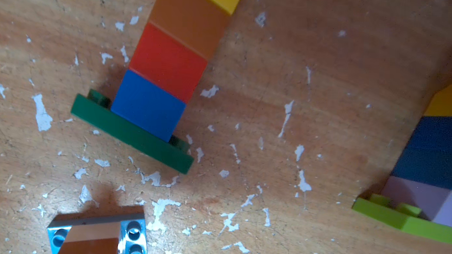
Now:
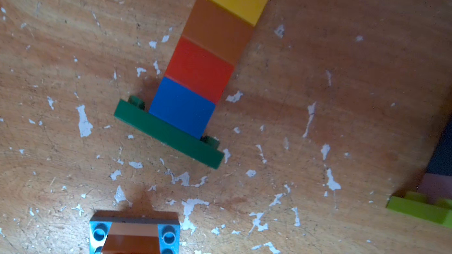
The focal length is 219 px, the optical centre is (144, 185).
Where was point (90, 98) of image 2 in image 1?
[49, 86]
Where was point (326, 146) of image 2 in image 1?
[300, 147]
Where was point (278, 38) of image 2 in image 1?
[258, 27]
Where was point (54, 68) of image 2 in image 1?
[3, 49]
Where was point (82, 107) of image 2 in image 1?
[39, 96]
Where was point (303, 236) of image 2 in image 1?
[272, 236]
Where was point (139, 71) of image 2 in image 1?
[105, 57]
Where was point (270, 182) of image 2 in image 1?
[243, 182]
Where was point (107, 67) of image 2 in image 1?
[67, 50]
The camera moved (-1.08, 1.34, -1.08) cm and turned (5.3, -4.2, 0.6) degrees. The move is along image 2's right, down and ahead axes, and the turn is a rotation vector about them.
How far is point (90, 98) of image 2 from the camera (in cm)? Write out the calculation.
Same point in image 1: (49, 86)
Lens distortion: small, but non-square pixels can throw off triangulation
Depth: about 14.7 cm
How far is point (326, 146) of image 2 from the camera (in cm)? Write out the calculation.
Same point in image 1: (300, 147)
Lens distortion: small
With the camera's turn undone = (300, 147) rotated by (-5.3, 4.2, -0.6) degrees = (323, 164)
Parallax in y = 164 - 146 = 18 px
Pixels from centre = 164 - 185 = -21 px
Depth = (focal length * move down - pixels from centre * move ahead) / parallax = (219 * 1.34 - (-21) * (-1.08)) / 18 = (293.46 - 22.68) / 18 = 270.78 / 18 = 15.0 cm
